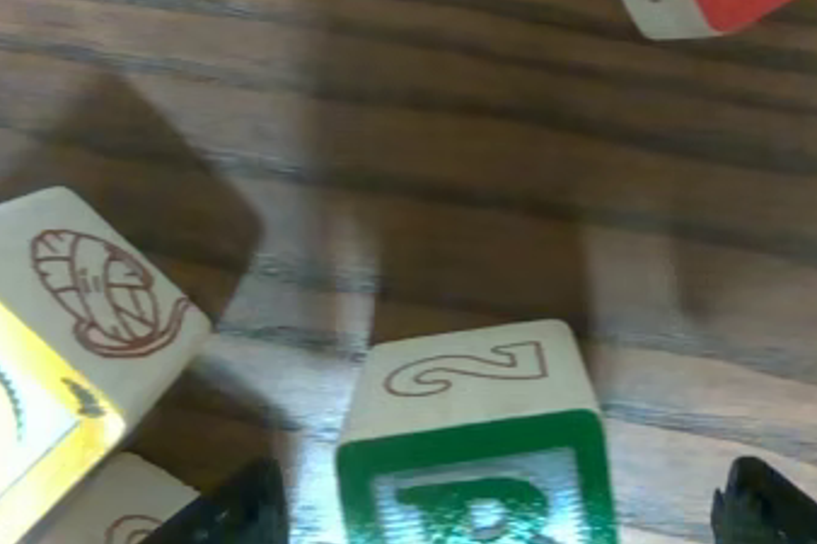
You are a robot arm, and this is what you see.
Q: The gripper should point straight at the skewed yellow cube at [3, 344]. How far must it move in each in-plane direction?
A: Left by 5.0 cm / up by 2.6 cm
